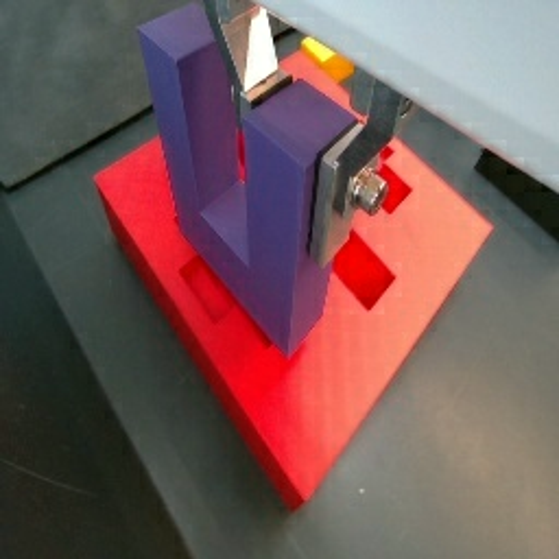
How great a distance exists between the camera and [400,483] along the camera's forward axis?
24.3 cm

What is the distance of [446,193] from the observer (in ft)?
0.962

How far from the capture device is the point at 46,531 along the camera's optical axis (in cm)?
13.1

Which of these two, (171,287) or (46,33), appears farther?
(46,33)

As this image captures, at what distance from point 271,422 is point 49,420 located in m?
0.117

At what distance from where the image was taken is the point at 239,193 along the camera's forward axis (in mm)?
200

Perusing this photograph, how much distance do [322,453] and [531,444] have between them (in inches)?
7.43

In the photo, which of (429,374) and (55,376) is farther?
(429,374)

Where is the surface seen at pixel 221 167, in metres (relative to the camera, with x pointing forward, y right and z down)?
(0.189, -0.028, -0.048)

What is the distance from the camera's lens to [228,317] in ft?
0.736

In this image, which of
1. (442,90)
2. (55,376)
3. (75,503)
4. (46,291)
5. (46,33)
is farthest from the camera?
(46,33)

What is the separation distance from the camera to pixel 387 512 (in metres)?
0.234

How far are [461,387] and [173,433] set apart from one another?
0.229 meters

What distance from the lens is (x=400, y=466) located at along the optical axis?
0.248 meters

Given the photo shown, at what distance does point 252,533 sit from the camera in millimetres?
220

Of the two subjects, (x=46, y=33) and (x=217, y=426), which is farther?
(x=46, y=33)

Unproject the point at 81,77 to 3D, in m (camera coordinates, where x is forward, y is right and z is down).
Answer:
(0.334, -0.188, -0.151)

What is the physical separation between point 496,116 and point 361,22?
3.1 centimetres

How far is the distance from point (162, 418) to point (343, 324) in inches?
5.43

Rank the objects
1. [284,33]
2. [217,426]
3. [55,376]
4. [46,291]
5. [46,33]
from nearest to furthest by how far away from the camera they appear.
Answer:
1. [55,376]
2. [217,426]
3. [46,291]
4. [46,33]
5. [284,33]

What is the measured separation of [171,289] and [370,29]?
7.26 inches

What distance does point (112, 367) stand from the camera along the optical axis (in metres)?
0.255

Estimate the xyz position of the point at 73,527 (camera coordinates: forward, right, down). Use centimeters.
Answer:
(14.4, -8.5, 7.8)
